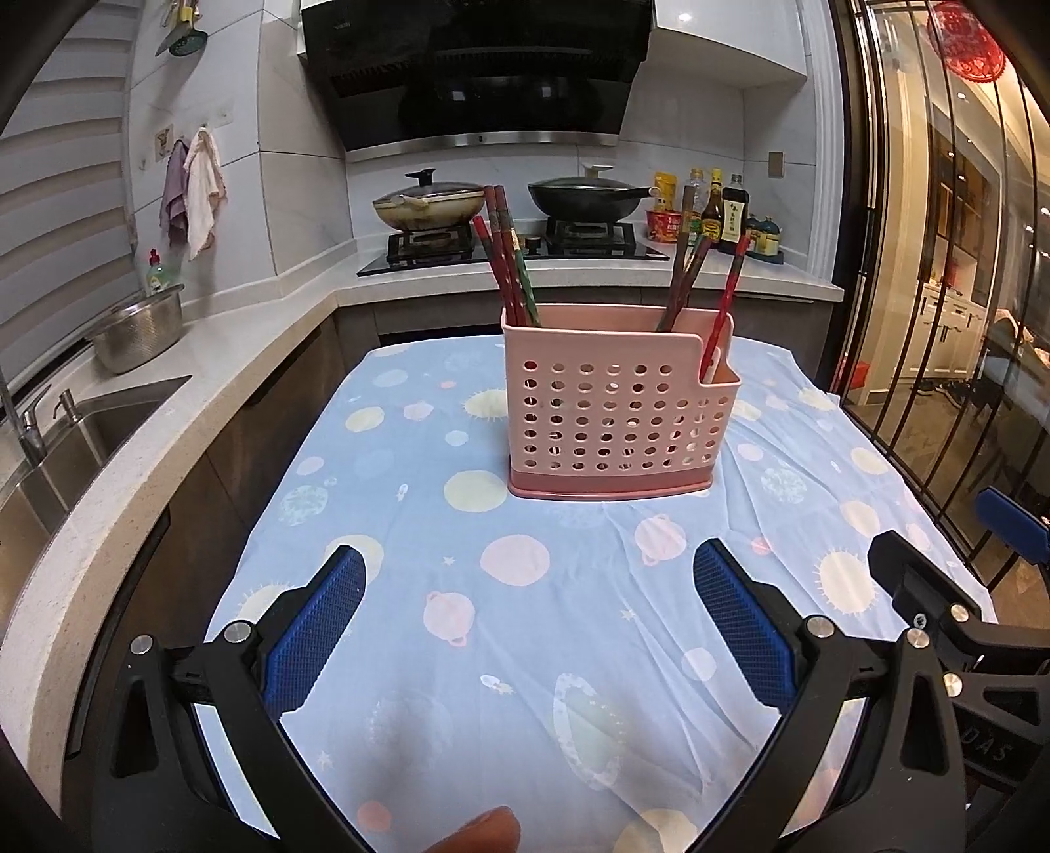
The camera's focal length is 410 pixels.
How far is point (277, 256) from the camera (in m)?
0.726
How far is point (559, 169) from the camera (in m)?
1.154
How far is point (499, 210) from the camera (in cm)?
27.1
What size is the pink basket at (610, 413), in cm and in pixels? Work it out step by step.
Physical size ~ 15.9 cm
Edge pixels: (621, 305), (621, 499)
Size in pixels = 499 - 305 = 194 px
